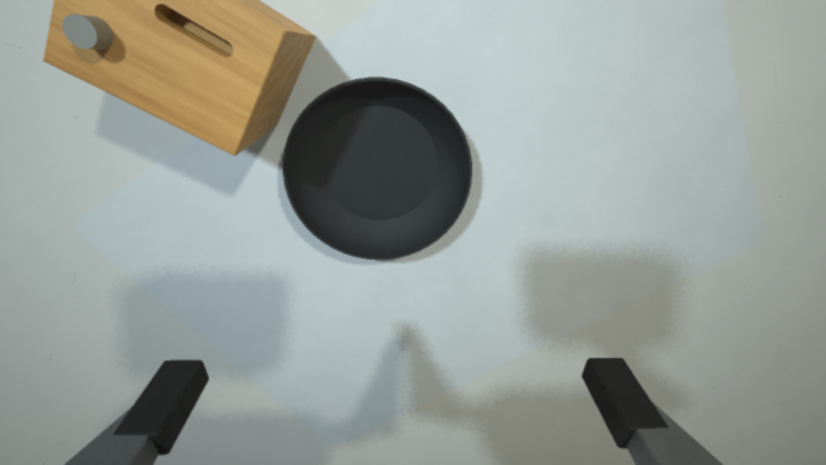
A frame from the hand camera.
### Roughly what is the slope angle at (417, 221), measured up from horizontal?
41 deg

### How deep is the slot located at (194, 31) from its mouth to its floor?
1.0 cm

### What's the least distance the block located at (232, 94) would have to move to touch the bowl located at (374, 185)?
1.0 cm

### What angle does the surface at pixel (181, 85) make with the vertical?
90 deg

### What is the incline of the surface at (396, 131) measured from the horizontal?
0 deg

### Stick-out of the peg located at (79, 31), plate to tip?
0.8 cm

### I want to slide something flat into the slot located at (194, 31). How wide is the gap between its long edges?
0.5 cm

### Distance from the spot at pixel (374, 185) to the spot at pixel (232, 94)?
9.7 cm

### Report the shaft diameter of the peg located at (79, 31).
1.0 cm

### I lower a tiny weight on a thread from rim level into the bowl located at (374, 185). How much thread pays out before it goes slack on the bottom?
2.2 cm

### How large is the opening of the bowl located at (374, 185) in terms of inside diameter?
9.6 cm

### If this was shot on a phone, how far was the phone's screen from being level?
27 deg

